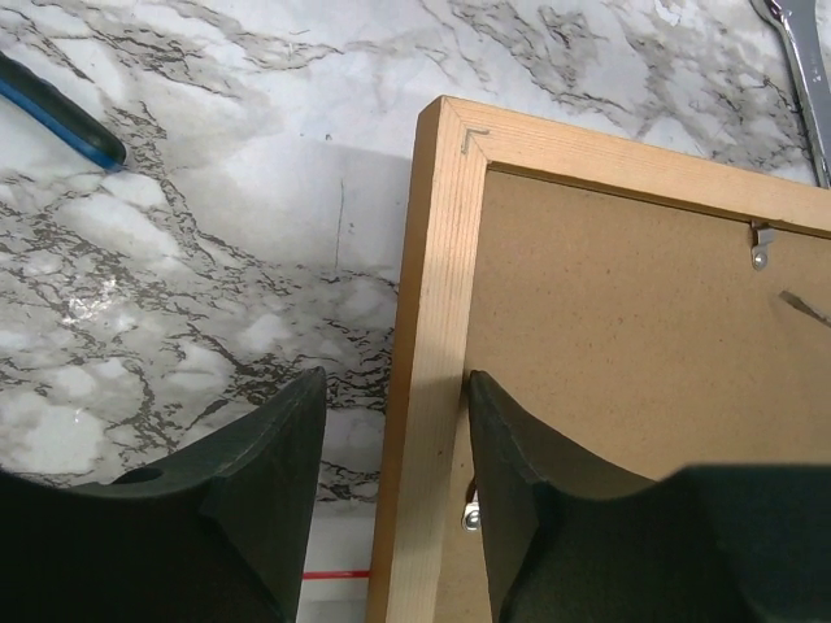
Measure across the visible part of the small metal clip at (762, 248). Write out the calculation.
Physical size ≈ 1.7 cm
Edges: (762, 223), (762, 269)
Apparent size = 269 − 223 = 46 px
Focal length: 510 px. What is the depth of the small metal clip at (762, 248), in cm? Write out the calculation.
Distance = focal length × physical size ÷ apparent size = 510 × 1.7 ÷ 46 = 18.8 cm
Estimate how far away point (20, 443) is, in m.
0.151
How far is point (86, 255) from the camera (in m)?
0.157
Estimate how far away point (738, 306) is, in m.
0.184
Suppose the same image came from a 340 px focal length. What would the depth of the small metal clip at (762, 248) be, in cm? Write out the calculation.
Distance = focal length × physical size ÷ apparent size = 340 × 1.7 ÷ 46 = 12.6 cm
